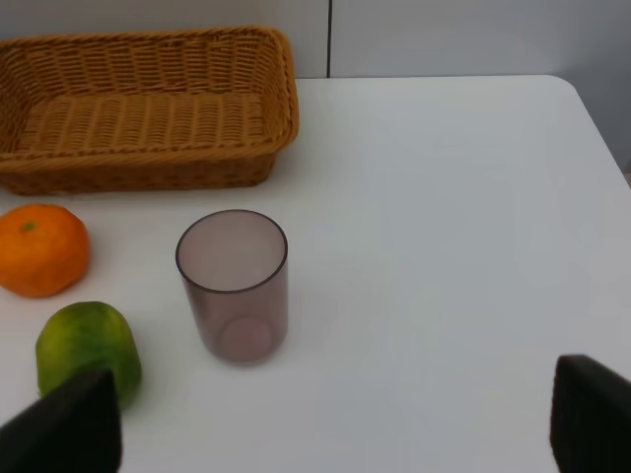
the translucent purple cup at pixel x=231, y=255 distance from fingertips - 295 millimeters
